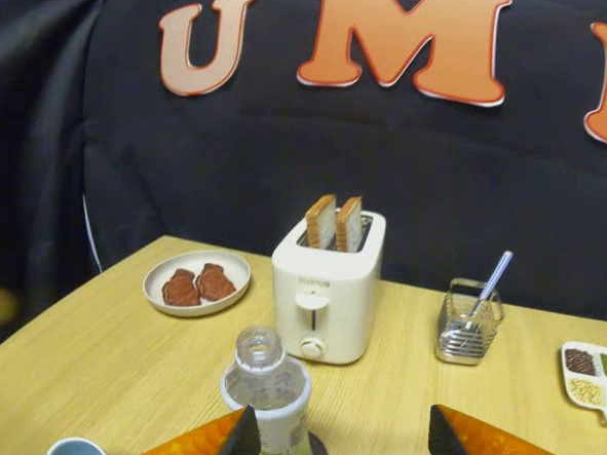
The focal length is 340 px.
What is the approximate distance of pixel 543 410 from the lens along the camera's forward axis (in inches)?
11.02

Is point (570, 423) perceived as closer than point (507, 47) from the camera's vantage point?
Yes

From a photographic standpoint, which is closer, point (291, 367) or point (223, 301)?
point (291, 367)

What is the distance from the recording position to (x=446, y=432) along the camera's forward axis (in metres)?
0.096

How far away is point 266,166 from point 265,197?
0.244ft

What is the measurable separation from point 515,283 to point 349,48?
1.854 feet

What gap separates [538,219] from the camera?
46.7 cm

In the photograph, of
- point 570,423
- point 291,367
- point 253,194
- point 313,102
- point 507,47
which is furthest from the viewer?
point 253,194

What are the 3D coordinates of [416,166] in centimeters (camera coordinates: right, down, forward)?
(18.3, -12.0, 53.2)

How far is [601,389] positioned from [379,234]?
1.368 feet

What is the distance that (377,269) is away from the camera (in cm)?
40.7

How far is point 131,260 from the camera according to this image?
28.79 inches

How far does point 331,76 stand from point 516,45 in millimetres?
320

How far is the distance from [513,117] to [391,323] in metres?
0.428

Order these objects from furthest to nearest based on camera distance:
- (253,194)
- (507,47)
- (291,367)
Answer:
(253,194)
(507,47)
(291,367)

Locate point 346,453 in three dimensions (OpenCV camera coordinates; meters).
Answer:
(0.037, 0.260, 0.266)

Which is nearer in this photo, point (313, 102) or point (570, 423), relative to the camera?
point (570, 423)

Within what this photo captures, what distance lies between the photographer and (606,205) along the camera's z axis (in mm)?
402

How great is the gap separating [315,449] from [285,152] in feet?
1.838

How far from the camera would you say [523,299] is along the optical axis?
522 millimetres

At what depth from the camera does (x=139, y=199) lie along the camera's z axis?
90.6cm

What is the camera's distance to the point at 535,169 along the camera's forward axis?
1.458ft

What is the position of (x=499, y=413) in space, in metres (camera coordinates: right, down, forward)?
(0.232, 0.249, 0.293)
